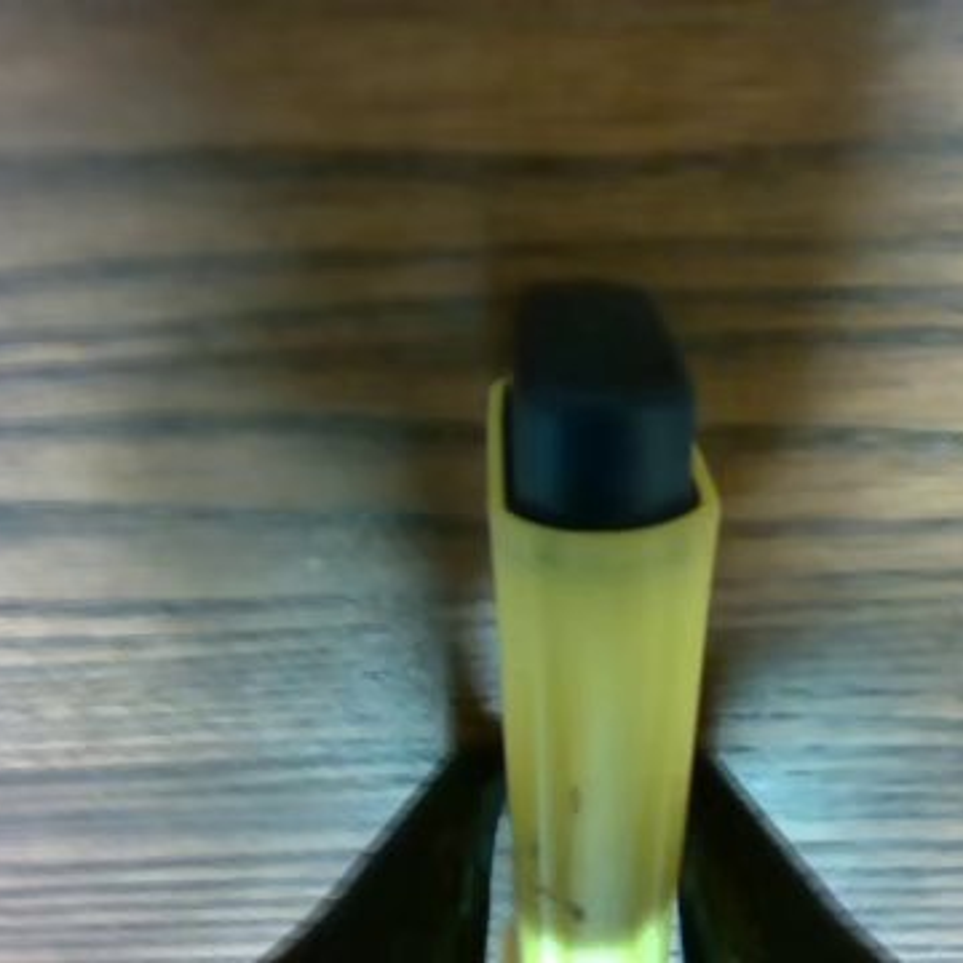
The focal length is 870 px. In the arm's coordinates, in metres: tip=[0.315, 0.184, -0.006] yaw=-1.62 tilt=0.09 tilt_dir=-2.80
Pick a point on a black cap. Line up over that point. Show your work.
Black cap: at (600, 405)
Where the gripper would land: (589, 781)
Error right in the image: about 0.000 m
Error up in the image: about 0.053 m
Image right, in the arm's axes = (cos(yaw), sin(yaw)) = (cos(-1.62), sin(-1.62)) = (-0.049, -0.999)
Image up, in the arm's axes = (-sin(yaw), cos(yaw)) = (0.999, -0.049)
Move = error right * image right + error up * image up = 0.000 * (-0.049, -0.999) + 0.053 * (0.999, -0.049) = (0.053, -0.003) m
New position = tip + move = (0.315, 0.184) + (0.053, -0.003) = (0.368, 0.181) m
Distance to move = sqrt(0.053^2 + (-0.003)^2) = 0.053 m
Lined up before moving (within 0.02 m)? 0.053 >= 0.02, so no
